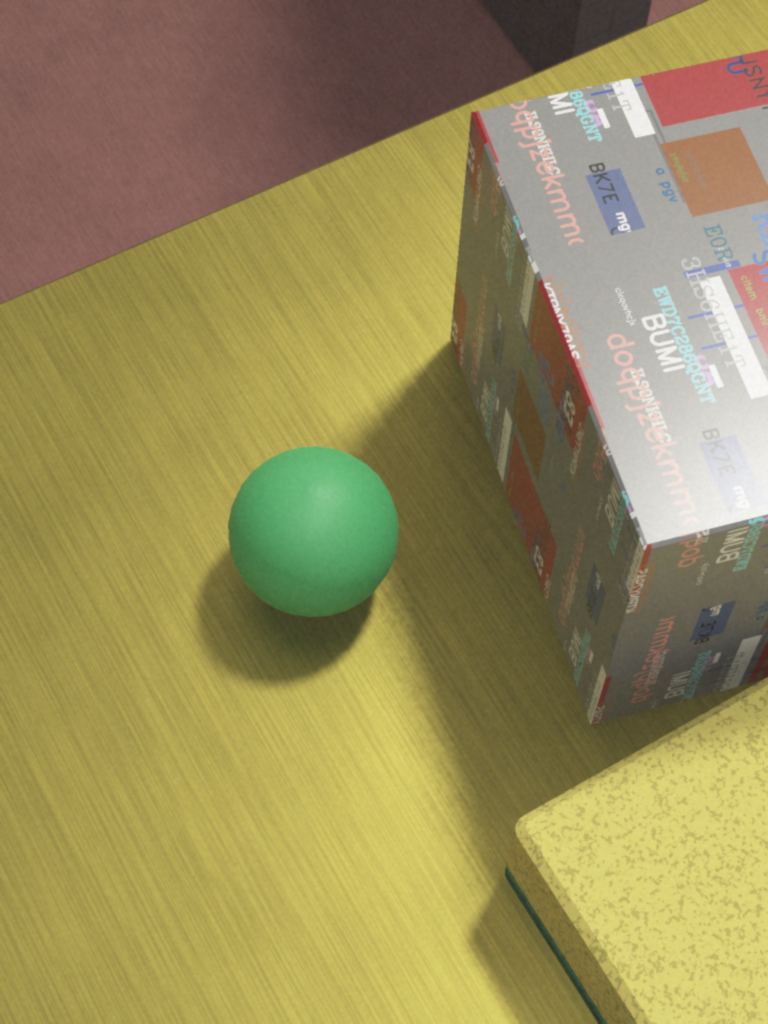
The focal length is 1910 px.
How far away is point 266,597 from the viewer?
439mm

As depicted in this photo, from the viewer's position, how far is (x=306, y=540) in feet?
1.40

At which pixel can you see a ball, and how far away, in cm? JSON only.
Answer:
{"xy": [313, 531], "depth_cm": 42.7}

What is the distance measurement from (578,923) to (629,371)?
113mm

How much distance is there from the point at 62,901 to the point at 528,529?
13.9 centimetres

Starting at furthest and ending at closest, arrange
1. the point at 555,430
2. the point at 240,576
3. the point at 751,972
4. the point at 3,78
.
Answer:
1. the point at 3,78
2. the point at 240,576
3. the point at 555,430
4. the point at 751,972

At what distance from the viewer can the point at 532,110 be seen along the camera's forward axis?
418mm

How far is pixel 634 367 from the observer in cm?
38.7

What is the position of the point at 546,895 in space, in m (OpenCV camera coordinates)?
(0.034, 0.081, 0.402)

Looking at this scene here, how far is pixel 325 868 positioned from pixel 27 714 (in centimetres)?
7.9

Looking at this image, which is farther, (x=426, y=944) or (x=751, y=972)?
(x=426, y=944)

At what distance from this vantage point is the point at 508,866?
0.42 metres

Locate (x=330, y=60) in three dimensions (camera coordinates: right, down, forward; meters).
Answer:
(-0.046, -0.386, 1.634)

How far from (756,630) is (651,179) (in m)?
0.10

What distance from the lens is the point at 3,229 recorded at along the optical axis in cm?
154.1

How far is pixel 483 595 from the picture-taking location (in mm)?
462

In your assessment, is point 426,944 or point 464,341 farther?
point 464,341

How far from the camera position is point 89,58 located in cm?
162.9
